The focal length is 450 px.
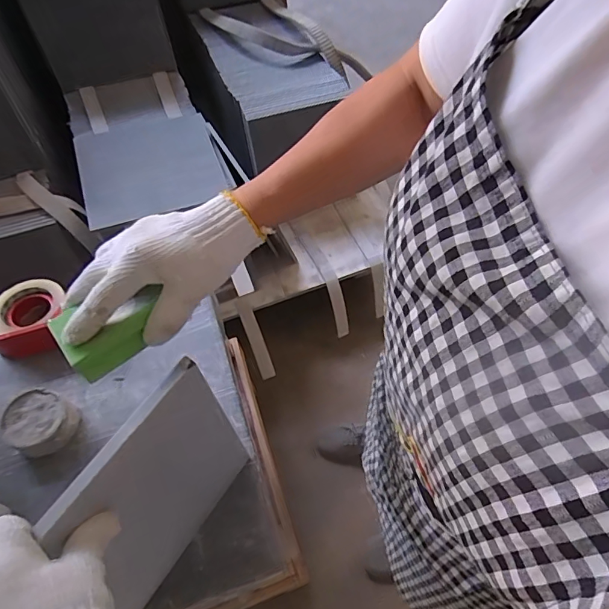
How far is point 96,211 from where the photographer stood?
0.999m

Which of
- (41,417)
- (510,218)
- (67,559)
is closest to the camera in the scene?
(510,218)

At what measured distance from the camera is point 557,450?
14.1cm

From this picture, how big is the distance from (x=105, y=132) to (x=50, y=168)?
16.1 centimetres

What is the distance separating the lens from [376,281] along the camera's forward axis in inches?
53.99

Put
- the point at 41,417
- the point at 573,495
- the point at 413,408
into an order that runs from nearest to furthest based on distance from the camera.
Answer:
the point at 573,495
the point at 413,408
the point at 41,417

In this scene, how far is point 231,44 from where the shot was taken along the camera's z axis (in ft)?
4.416

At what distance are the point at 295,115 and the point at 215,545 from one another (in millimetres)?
1065

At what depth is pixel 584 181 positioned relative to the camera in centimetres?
16.1

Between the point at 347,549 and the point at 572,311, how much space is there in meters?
1.115

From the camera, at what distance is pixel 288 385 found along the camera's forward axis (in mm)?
1248

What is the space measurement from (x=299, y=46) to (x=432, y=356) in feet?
4.601

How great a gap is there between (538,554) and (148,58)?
65.48 inches

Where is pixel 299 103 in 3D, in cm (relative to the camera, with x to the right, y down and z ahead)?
(-0.6, -54.3, 125.5)

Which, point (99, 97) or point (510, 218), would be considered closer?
point (510, 218)

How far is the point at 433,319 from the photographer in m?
0.205

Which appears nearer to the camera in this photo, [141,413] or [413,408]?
[413,408]

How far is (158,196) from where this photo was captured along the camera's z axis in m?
1.056

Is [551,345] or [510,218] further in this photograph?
[510,218]

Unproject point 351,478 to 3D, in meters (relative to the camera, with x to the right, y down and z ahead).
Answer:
(0.130, 0.465, 1.156)

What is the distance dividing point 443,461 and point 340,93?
1.265 metres

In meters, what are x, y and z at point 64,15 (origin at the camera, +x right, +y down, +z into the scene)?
(-0.617, -0.746, 1.248)

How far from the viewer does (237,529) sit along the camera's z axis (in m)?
0.562
